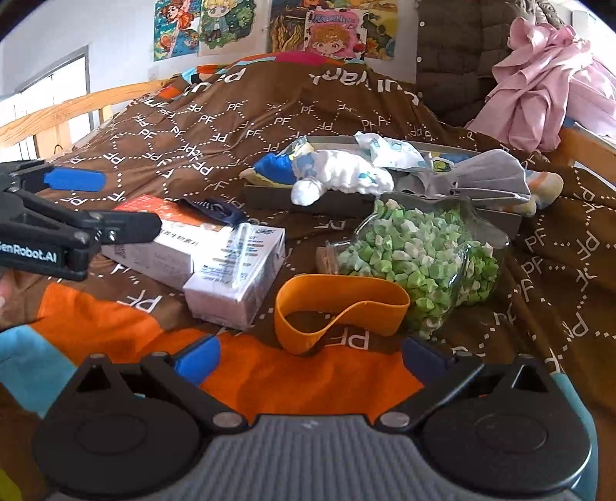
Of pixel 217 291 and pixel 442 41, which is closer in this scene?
pixel 217 291

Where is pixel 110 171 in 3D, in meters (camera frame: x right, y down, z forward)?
(-0.327, -0.157, 0.359)

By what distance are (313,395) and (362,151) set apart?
0.291 meters

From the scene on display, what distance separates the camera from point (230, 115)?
576 millimetres

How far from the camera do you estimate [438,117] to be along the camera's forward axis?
0.720 metres

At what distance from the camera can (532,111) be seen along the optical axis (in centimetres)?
35.3

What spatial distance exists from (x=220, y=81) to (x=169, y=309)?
0.717m

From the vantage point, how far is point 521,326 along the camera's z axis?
185mm

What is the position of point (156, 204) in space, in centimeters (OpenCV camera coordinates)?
(-17.2, -7.0, 27.6)

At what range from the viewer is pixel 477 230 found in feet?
0.754

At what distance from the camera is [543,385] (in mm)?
58

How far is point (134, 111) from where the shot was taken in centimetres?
60.8

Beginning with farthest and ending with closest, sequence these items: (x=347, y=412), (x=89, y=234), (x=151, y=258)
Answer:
(x=151, y=258)
(x=347, y=412)
(x=89, y=234)

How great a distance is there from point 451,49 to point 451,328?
0.860m

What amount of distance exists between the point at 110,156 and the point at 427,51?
3.063 feet

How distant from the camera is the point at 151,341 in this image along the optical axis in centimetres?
18.8

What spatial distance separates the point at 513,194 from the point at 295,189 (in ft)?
0.752

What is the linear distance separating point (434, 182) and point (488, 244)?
0.132 m

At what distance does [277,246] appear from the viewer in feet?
0.903

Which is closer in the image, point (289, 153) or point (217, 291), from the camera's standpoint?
point (217, 291)

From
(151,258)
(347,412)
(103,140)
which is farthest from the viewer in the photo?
(103,140)

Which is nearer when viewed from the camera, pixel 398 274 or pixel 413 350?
pixel 413 350

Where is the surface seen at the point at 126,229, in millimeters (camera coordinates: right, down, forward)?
(-103, -21, 133)
